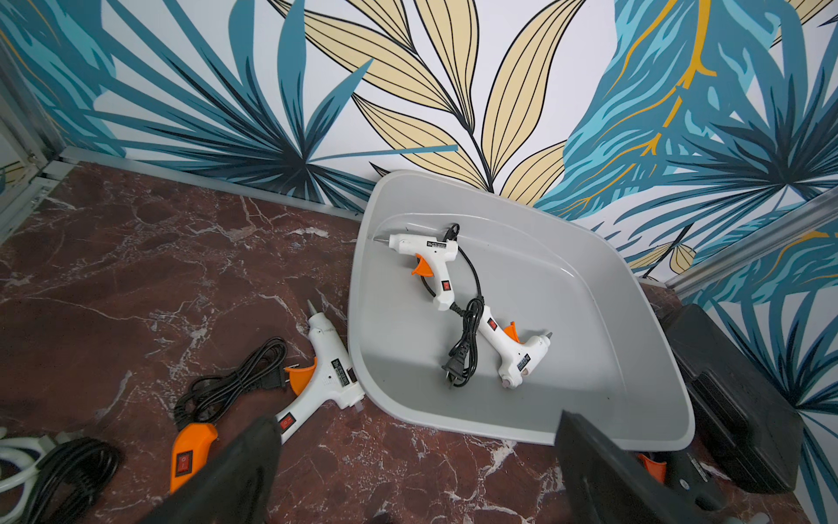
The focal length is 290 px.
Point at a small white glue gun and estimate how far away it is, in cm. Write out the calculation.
Pixel: (434, 252)
Edges: (411, 273), (447, 240)
Span in the image = √((447 − 411)² + (273 − 240)²) = 49 px
Actual span ≈ 7.2 cm
Distance from the camera = focal length × actual span ÷ span in the image = 290 × 7.2 ÷ 49 = 42.6 cm
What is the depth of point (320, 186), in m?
0.461
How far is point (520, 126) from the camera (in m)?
0.406
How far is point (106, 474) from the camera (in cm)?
23.1
